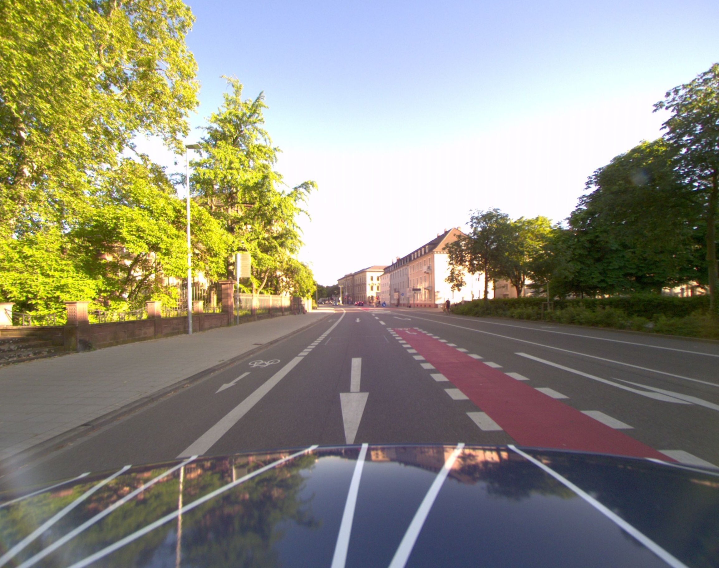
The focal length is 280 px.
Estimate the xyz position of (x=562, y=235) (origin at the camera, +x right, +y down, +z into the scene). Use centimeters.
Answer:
(1775, -420, 2463)

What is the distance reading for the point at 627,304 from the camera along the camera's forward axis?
1863 centimetres

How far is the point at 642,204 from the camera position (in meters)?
10.9

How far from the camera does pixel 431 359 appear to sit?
25.3ft

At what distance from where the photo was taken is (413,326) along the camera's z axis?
17094 mm

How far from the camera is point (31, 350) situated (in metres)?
7.85

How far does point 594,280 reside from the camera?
22.4 meters

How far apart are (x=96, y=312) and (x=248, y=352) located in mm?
7100

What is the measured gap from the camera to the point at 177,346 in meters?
10.3

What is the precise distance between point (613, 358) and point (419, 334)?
7148 millimetres

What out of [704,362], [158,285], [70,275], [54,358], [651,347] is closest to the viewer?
[704,362]

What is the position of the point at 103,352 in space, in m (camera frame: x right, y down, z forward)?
(-8.06, 2.17, 9.05)

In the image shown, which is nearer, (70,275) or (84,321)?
(84,321)

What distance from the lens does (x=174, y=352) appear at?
9161 mm

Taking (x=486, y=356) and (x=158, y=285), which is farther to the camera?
(x=158, y=285)

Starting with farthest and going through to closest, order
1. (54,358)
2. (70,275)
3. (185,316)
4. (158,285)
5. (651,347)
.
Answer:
(158,285) → (185,316) → (70,275) → (651,347) → (54,358)

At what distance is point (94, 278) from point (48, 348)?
17.4 ft

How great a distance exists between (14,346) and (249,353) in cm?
589

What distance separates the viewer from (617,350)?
28.2 ft

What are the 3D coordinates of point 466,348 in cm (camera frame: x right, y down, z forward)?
(358, 213, 925)

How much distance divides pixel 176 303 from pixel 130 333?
798 centimetres

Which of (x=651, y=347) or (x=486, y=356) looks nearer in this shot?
(x=486, y=356)

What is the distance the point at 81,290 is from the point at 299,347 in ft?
27.4
